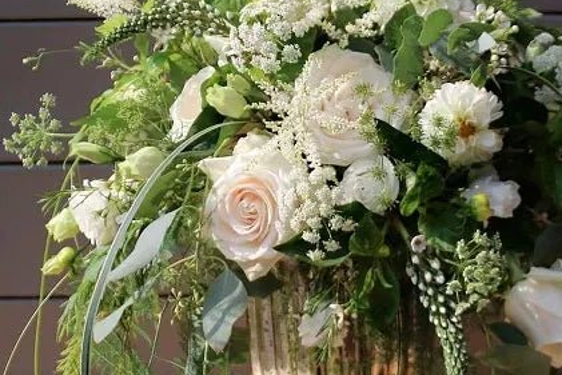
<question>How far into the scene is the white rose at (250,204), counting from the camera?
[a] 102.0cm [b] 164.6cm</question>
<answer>[a] 102.0cm</answer>
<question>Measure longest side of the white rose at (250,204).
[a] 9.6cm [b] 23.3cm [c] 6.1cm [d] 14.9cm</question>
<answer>[a] 9.6cm</answer>
